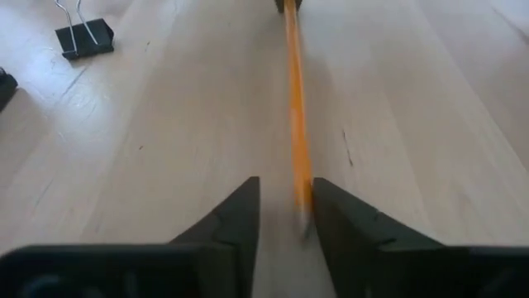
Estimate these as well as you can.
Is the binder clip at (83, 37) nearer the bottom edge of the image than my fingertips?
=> no
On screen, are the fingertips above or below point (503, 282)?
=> above
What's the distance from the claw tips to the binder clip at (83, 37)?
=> 188 millimeters
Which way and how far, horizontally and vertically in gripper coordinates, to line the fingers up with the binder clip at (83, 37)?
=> left: 139 millimeters, up: 63 millimeters
